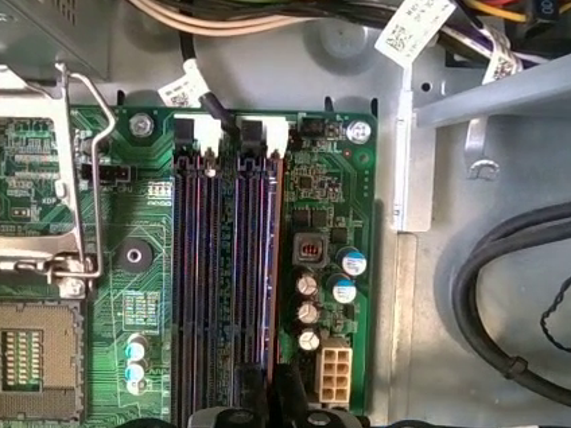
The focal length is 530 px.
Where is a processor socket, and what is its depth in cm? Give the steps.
Location: (16, 358)
Edge pixels: (22, 303), (22, 417)
Size in pixels = 417 - 303 = 114 px
Real size: about 4.0 cm
Depth = focal length * real size / size in pixels = 530 * 4.0 / 114 = 18.6 cm
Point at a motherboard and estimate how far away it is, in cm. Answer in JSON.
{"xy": [331, 175], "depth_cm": 17.9}
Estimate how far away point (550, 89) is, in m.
0.105
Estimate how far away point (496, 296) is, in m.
0.199
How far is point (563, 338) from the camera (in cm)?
19.8
